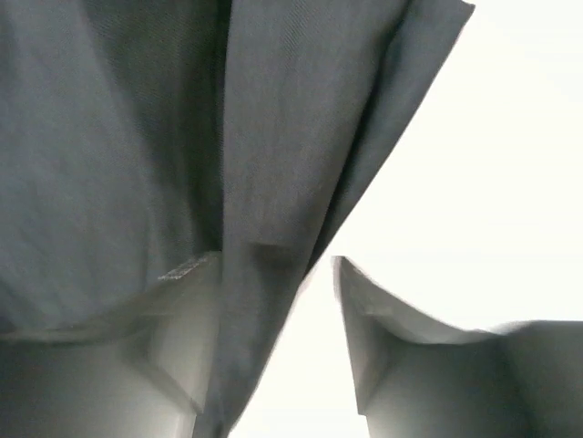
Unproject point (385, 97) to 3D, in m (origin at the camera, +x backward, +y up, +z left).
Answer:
(-0.137, 0.049, -0.036)

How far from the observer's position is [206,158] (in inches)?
7.07

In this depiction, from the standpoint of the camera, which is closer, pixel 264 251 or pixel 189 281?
pixel 189 281

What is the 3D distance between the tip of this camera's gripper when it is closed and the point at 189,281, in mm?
42

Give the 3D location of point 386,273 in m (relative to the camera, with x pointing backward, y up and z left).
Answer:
(-0.161, -0.022, -0.043)

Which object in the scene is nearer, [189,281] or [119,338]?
[119,338]

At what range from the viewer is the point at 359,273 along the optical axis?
0.121m

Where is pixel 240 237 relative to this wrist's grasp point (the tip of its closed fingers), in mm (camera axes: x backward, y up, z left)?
(-31, 10, 20)

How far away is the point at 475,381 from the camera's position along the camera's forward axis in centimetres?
4.9

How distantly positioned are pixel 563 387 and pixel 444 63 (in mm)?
122

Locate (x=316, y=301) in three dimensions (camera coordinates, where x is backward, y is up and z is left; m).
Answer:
(-0.187, -0.040, -0.013)

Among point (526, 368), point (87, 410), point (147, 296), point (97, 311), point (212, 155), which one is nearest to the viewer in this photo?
point (526, 368)

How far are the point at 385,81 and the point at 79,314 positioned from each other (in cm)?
27.7

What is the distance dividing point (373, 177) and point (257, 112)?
2.27 inches

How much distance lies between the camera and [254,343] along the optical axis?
0.679ft

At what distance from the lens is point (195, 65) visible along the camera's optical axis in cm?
15.7

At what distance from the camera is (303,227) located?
0.557 ft

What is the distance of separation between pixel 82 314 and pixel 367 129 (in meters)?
0.258

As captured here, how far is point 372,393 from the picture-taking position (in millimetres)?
97

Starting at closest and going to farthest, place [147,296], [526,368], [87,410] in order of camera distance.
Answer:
[526,368]
[87,410]
[147,296]

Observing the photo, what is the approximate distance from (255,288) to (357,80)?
115 millimetres

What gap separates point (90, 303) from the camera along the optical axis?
26.6 cm

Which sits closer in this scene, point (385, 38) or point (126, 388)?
point (126, 388)

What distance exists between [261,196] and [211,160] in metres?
0.035

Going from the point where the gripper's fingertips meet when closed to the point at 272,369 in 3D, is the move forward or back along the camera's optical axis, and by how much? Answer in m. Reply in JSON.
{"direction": "forward", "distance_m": 0.066}

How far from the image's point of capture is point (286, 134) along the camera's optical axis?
0.153m

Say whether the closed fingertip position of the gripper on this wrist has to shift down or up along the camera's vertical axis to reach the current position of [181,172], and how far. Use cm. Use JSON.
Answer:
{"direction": "up", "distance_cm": 4.3}
